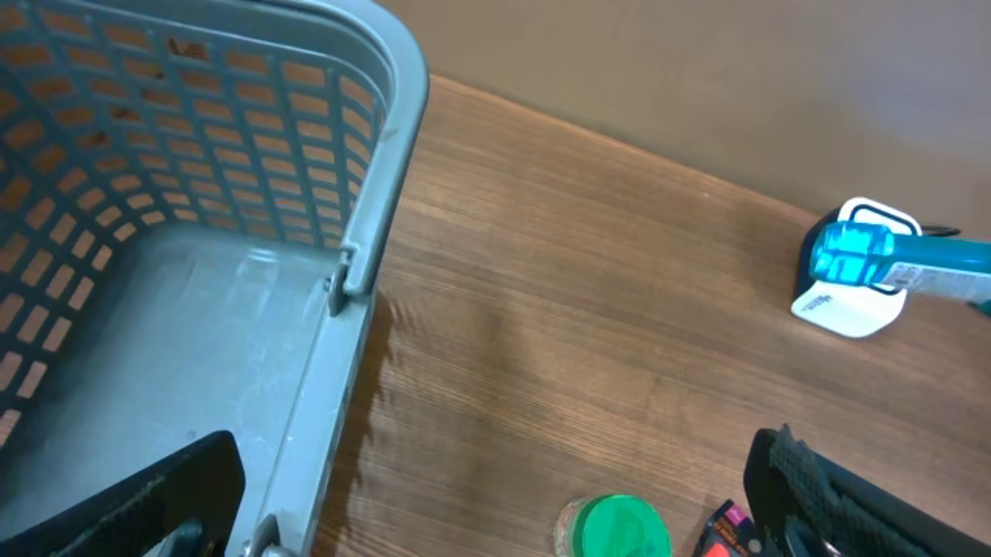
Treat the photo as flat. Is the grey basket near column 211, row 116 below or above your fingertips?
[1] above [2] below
1

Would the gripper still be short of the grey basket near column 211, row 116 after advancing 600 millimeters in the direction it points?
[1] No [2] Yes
1

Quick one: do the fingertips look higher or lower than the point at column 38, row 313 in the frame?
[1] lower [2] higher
1

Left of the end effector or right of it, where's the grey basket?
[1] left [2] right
1

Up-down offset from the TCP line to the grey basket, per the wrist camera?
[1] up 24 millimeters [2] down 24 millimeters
1

